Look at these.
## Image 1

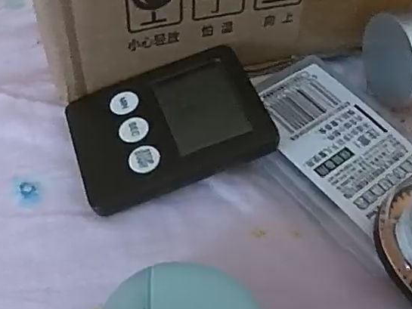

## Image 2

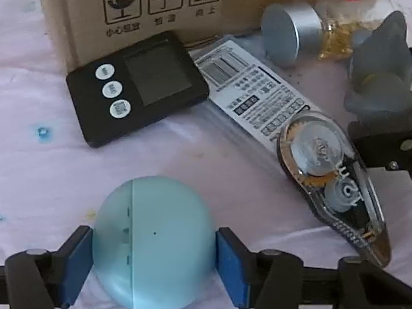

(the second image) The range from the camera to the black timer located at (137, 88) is 8 inches.
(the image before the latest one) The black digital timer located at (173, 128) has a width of 3 inches.
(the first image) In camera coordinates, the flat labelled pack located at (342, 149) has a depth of 8 inches.
